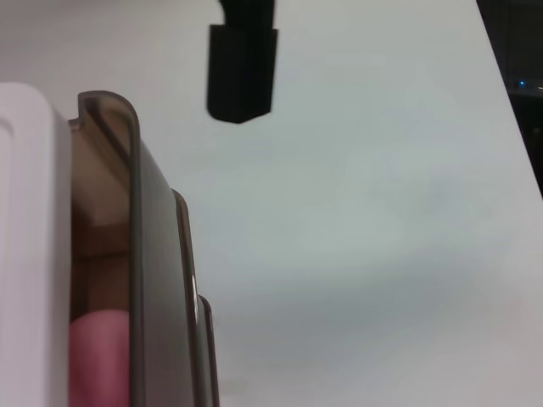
| the spot at column 173, row 21 camera depth | 531 mm. |
| the spot at column 530, row 277 depth estimate | 426 mm. |
| nearer to lens (the spot at column 282, row 259 / the spot at column 123, row 68) | The spot at column 282, row 259. |
| est. distance the spot at column 123, row 68 to the spot at column 282, row 259 | 250 mm. |
| lens-to-spot at column 445, row 300 distance | 419 mm. |
